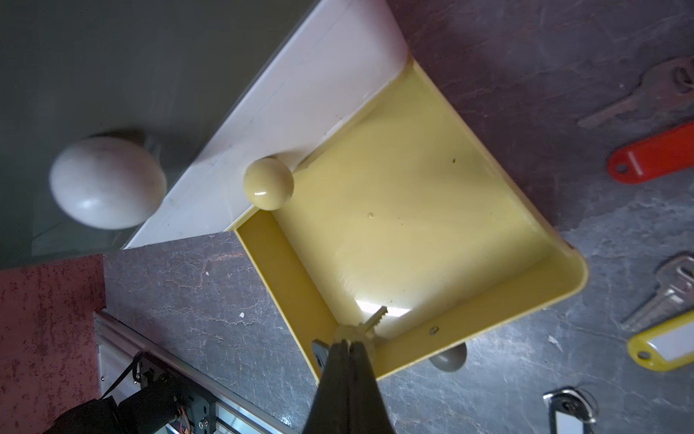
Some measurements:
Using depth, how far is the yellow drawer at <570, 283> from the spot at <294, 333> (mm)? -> I'd say 191 mm.
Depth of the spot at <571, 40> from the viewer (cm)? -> The spot at <571, 40> sits about 16.2 cm away.
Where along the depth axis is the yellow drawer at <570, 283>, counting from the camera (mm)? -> 132 mm from the camera.
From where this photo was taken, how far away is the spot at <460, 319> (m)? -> Maybe 0.181 m.
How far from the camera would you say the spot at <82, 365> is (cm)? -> It's 55.5 cm away.
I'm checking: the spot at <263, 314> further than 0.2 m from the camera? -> Yes
